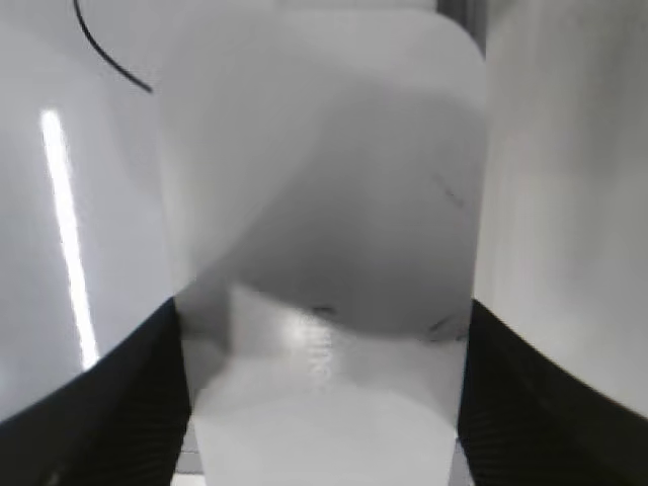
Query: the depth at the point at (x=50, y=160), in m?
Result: I'd estimate 0.214 meters.
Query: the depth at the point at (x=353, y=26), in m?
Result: I'd estimate 0.090 meters.
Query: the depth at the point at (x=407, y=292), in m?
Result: I'd estimate 0.101 meters.
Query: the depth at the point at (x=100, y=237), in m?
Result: I'd estimate 0.224 meters.
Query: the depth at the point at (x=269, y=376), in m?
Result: I'd estimate 0.106 meters.
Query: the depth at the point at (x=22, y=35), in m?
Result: I'd estimate 0.196 meters.
